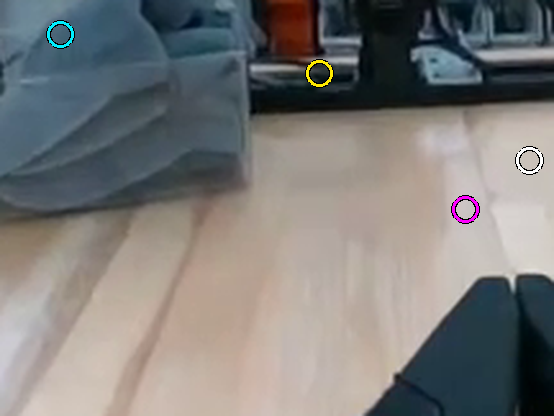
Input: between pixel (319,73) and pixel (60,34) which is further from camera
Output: pixel (319,73)
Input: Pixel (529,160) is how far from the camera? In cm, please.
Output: 60.6
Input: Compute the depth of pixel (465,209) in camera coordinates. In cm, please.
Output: 53.8
